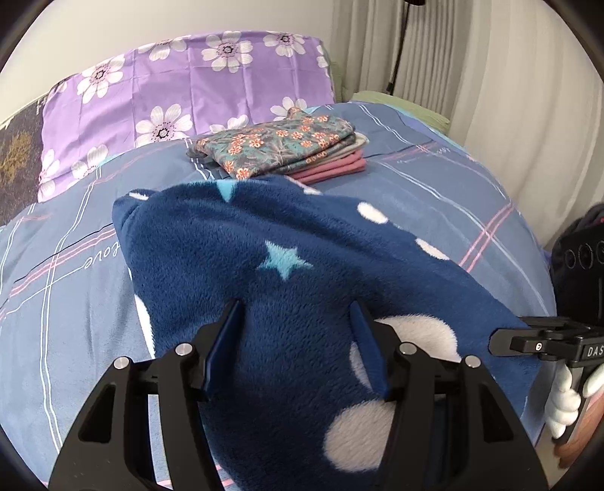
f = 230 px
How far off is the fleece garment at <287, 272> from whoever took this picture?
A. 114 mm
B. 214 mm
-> A
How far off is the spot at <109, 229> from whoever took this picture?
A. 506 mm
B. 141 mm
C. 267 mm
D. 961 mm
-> C
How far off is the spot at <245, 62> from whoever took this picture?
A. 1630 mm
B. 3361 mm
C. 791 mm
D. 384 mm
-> C
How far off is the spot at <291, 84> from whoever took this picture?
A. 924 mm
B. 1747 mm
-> A
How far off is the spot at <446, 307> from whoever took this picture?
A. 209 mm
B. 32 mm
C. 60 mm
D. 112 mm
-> D
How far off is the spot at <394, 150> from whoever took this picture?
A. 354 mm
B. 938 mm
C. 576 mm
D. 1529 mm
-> C
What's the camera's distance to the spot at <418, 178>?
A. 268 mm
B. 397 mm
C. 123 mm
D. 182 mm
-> B
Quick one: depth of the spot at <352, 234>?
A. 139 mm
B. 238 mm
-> A
